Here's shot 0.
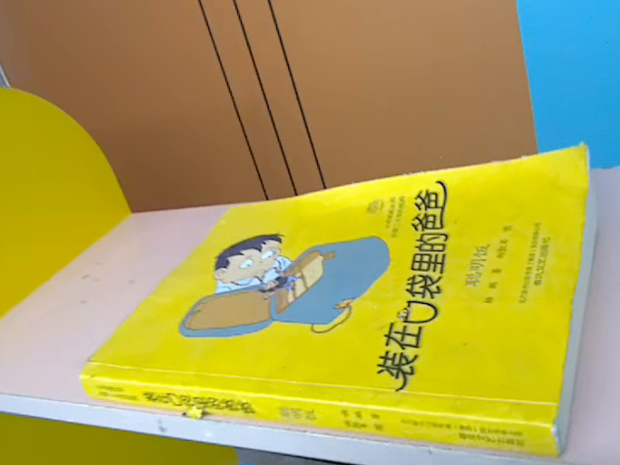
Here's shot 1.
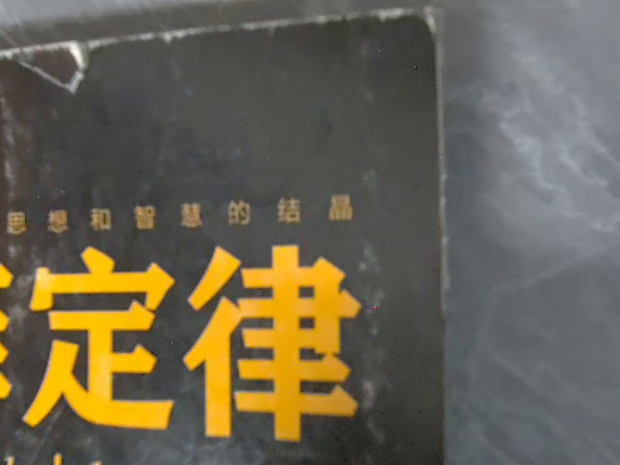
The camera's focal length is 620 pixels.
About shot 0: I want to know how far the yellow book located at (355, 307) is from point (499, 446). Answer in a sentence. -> The distance of the yellow book located at (355, 307) from point (499, 446) is about 8.5 centimeters.
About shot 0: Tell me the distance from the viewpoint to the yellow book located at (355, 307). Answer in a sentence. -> Measured from the camera, the yellow book located at (355, 307) is 26.0 centimeters away.
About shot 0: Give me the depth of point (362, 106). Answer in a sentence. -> Along the camera's viewing axis, point (362, 106) is 55.4 centimeters out.
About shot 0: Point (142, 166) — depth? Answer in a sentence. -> Point (142, 166) lies at roughly 72.4 centimeters from the camera.
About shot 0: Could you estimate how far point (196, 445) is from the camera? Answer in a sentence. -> The photo places point (196, 445) at a depth of 56.7 centimeters.
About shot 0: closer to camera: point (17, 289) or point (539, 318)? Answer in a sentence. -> Of point (539, 318) and point (17, 289), the one nearer the lens is point (539, 318).
